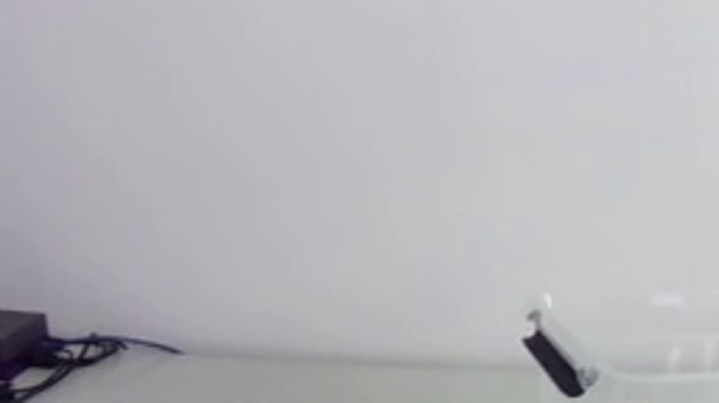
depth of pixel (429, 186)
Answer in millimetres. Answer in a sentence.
Pixel (429, 186) appears at a camera distance of 770 millimetres.

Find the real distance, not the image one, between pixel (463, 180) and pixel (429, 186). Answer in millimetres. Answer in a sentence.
The distance from pixel (463, 180) to pixel (429, 186) is 41 millimetres.

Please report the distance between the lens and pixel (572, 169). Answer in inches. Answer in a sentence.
From the viewpoint of this photo, pixel (572, 169) is 29.4 inches away.

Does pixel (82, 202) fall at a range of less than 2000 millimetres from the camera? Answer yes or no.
Yes.

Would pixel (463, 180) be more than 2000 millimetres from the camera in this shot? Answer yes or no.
No.

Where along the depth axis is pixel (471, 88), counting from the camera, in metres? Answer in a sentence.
Along the camera's viewing axis, pixel (471, 88) is 0.748 metres out.

